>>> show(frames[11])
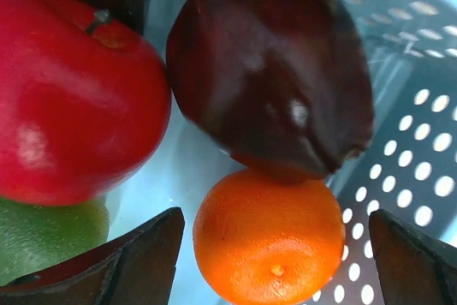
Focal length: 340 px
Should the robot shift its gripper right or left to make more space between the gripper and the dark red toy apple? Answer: right
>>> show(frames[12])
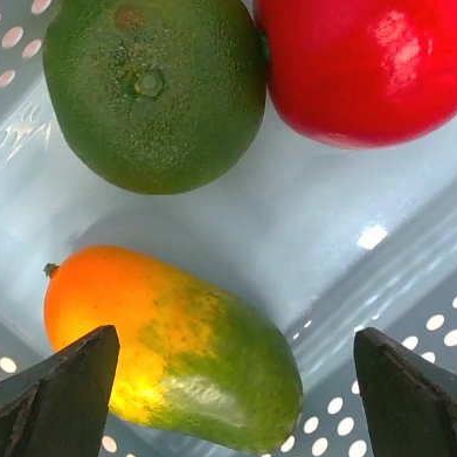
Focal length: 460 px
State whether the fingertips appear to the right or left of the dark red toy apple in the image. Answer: left
